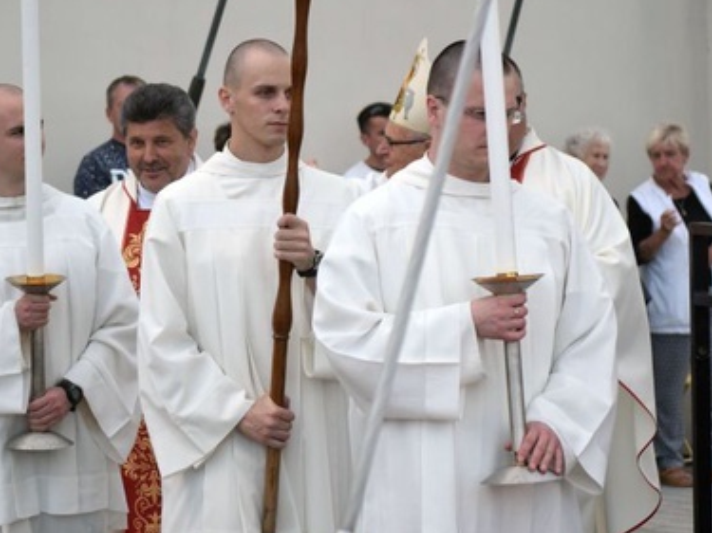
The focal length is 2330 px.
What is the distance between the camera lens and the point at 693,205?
42.7 ft

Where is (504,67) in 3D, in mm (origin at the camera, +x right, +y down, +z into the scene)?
(375, -505, 5915)

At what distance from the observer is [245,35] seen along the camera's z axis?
40.1 ft

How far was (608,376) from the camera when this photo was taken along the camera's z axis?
5.94 meters

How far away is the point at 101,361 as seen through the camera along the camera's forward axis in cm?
674

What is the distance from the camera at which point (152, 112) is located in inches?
297

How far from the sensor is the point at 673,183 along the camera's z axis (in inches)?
513

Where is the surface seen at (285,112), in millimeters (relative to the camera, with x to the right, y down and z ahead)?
(-200, -439, 6661)

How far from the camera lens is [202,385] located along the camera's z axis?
6.44m

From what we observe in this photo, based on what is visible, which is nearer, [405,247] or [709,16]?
[405,247]

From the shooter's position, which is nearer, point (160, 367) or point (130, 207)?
point (160, 367)

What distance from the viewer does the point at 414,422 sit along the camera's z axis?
577 cm

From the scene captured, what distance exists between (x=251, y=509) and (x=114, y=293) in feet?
2.79

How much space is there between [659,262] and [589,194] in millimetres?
5778

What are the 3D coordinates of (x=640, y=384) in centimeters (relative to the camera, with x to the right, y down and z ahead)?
(87, 36, 708)

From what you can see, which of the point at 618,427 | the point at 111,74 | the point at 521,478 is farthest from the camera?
the point at 111,74

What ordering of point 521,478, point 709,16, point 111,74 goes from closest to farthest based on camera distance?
point 521,478, point 111,74, point 709,16

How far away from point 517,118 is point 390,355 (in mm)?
2736

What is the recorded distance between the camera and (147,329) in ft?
21.5

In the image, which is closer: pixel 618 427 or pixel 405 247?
pixel 405 247

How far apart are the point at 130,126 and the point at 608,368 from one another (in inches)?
89.1

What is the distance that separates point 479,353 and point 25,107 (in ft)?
4.65

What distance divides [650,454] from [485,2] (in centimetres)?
368
